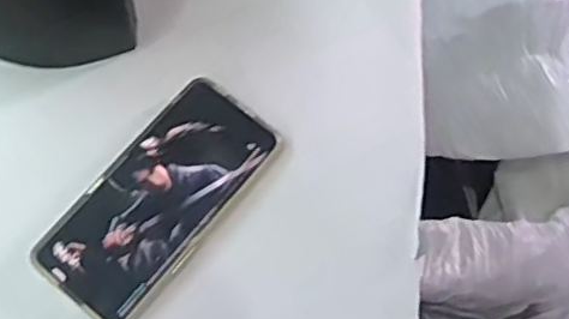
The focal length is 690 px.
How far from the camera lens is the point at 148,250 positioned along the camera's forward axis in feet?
1.40

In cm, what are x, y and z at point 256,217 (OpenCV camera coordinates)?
(-1.7, 3.6, 42.7)

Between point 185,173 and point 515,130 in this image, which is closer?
point 185,173

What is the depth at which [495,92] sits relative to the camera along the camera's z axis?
71.5 cm

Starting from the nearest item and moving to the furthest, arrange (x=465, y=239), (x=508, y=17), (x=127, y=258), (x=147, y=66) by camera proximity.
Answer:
(x=127, y=258), (x=147, y=66), (x=465, y=239), (x=508, y=17)

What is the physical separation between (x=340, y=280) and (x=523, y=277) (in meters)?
0.27

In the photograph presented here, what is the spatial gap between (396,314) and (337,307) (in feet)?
0.12

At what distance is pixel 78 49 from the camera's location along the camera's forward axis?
0.47m

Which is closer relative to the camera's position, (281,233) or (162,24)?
(281,233)

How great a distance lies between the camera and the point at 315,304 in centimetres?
41.8

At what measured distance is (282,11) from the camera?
0.52 metres

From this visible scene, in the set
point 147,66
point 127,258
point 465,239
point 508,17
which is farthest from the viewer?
point 508,17

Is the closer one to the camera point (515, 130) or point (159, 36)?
point (159, 36)

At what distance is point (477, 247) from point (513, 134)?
0.550ft

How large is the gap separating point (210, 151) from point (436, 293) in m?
0.25

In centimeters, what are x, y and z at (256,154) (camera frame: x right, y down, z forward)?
(-1.8, -0.3, 45.0)

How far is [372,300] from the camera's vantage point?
41.9 centimetres

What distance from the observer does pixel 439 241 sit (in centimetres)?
59.2

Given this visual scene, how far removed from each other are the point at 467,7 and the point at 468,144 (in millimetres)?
142

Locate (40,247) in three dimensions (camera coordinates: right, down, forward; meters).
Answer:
(-0.148, 0.054, 0.423)

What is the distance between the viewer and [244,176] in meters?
0.44

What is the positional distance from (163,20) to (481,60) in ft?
1.17

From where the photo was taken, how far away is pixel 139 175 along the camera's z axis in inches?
17.37
